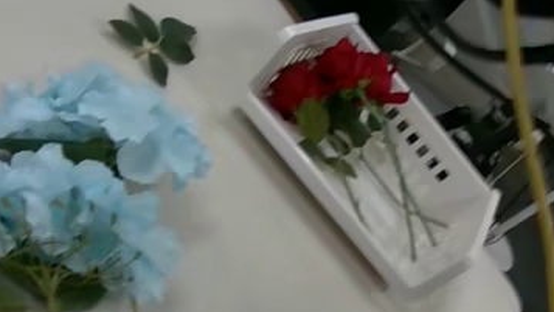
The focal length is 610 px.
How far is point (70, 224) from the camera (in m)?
0.42
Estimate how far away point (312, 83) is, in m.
0.80
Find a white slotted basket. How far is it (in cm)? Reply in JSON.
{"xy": [432, 168], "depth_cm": 95.8}
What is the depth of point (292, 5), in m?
1.07
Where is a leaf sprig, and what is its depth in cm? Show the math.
Location: (174, 41)
Opposite edges: (131, 4), (183, 64)
Size in the image = sqrt((183 - 131)^2 + (64 - 4)^2) = 79 px
True size ≈ 9.3 cm
Depth = focal length * true size / size in the image = 610 * 9.3 / 79 = 71.8 cm
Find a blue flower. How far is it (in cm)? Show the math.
Location: (143, 131)
Opposite edges: (6, 89), (206, 149)
Size in the image = sqrt((206 - 6)^2 + (149 - 89)^2) = 209 px
True size ≈ 16.5 cm
Depth = focal length * true size / size in the image = 610 * 16.5 / 209 = 48.2 cm
